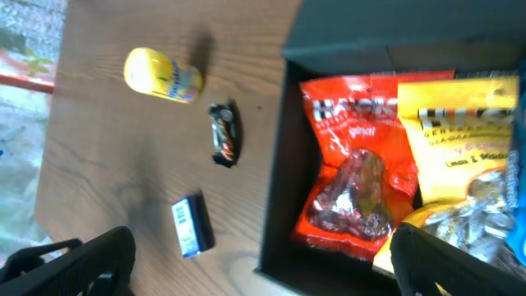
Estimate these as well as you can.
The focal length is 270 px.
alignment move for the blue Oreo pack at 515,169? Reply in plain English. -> The move is 13.1 cm to the right and 0.4 cm up.
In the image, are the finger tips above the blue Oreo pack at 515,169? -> No.
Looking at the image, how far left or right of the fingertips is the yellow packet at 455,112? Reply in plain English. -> That's 13.4 cm to the right.
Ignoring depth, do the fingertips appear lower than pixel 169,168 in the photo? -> Yes.
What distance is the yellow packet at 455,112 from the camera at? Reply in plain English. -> It's 18.2 cm away.
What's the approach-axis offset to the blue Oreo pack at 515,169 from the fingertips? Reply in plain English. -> That'd be 4.8 cm.
